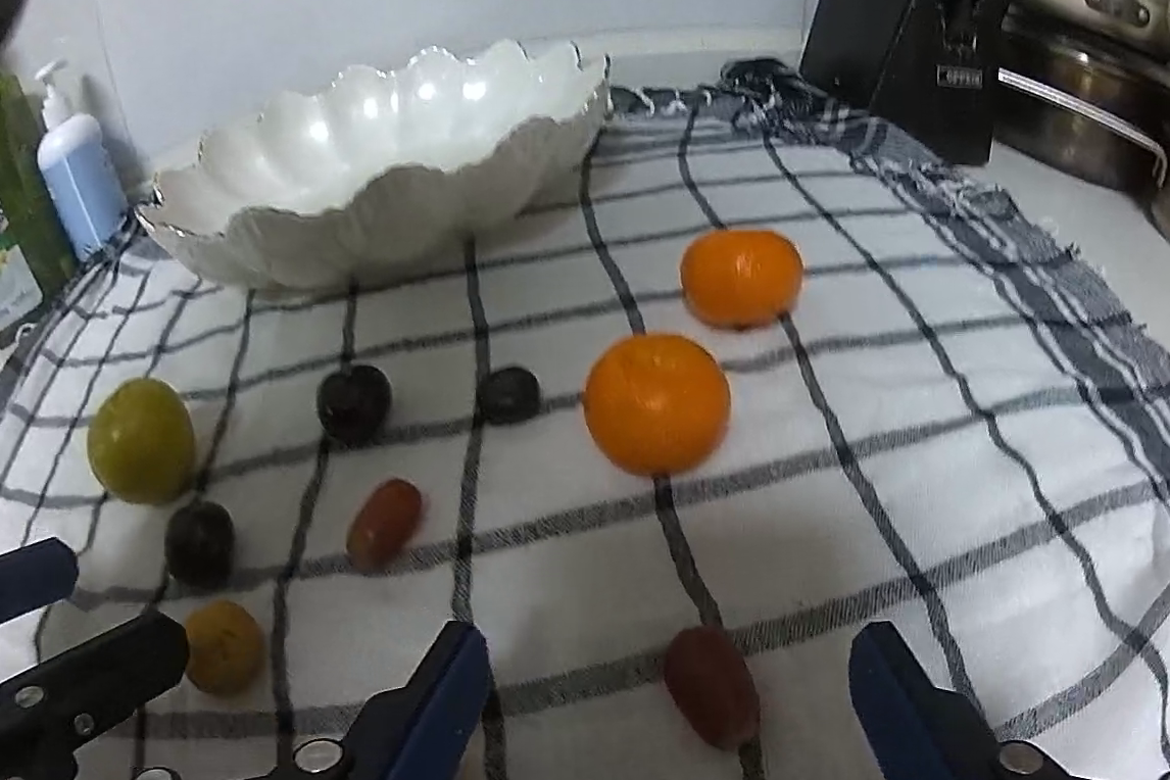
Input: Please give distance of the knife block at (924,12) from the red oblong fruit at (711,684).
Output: 406 mm.
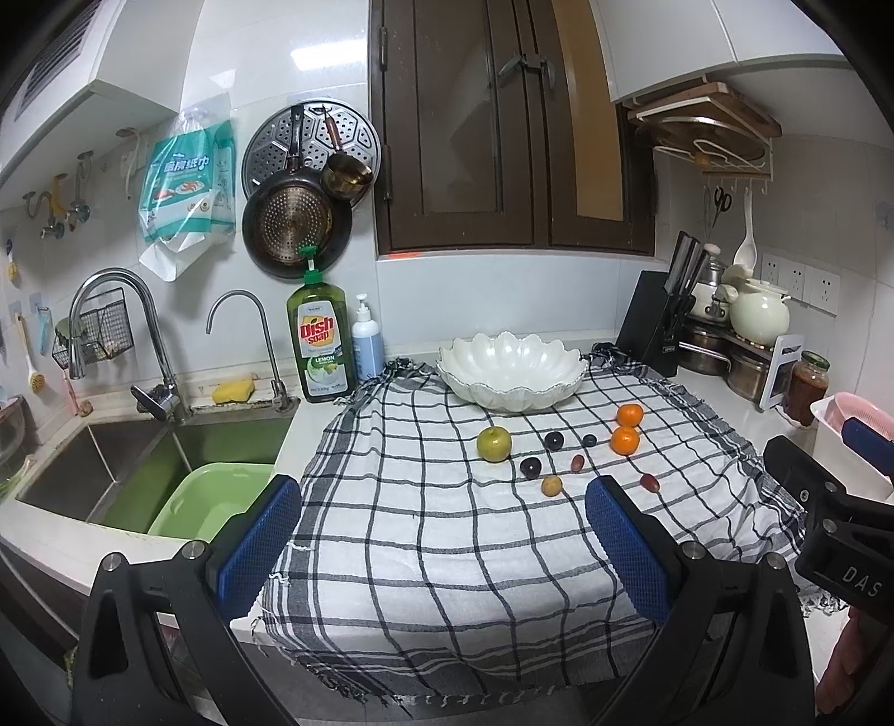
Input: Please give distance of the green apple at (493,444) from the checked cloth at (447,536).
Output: 144 mm.
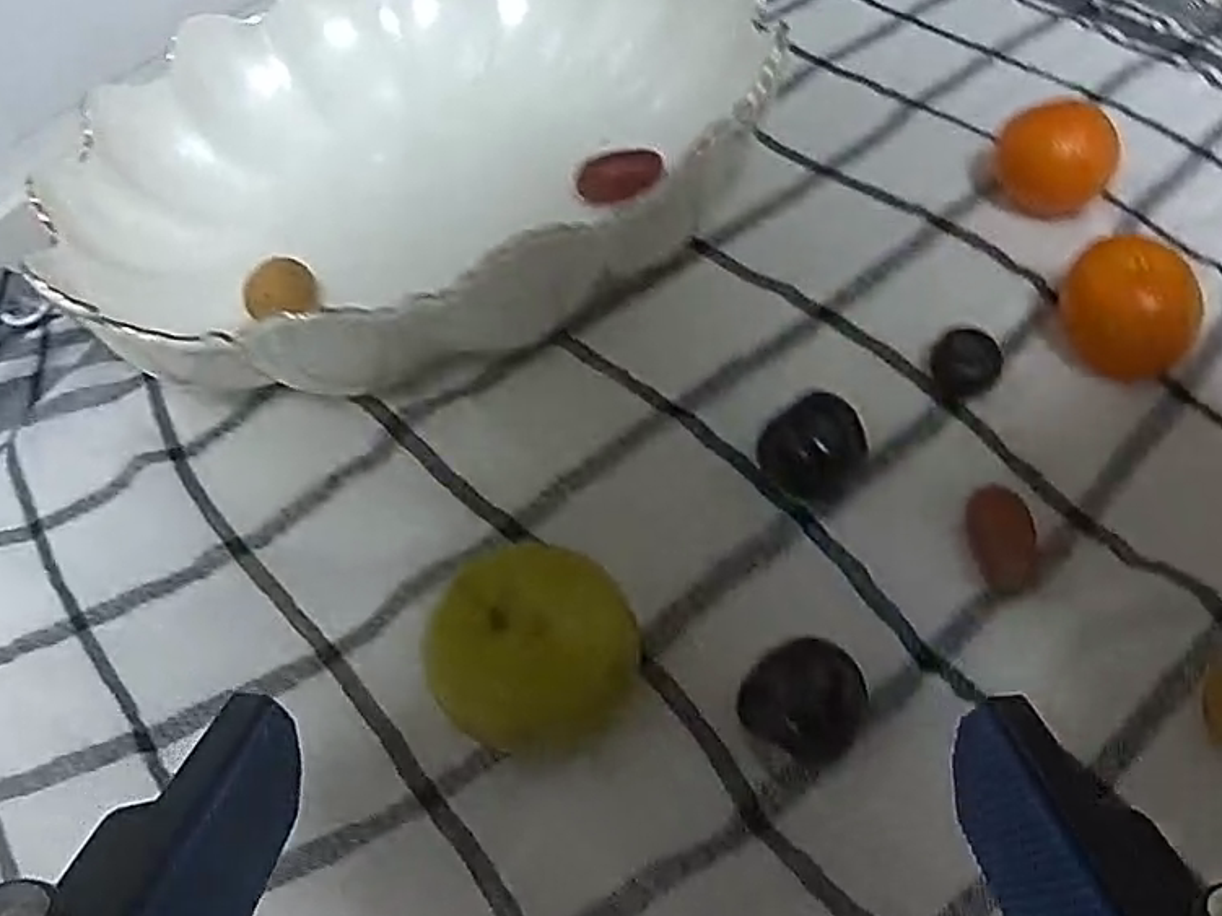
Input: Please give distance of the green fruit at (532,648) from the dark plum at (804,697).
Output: 59 mm.
